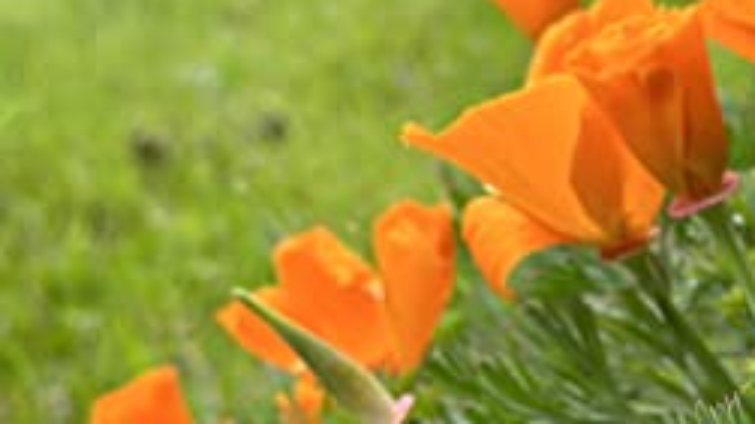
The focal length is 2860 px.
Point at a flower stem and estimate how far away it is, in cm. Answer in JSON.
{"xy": [684, 329], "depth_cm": 50.4}
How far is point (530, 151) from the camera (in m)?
0.462
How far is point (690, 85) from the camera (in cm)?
47.0
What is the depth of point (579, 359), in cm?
52.9
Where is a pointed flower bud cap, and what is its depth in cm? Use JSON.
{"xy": [338, 374], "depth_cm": 49.1}
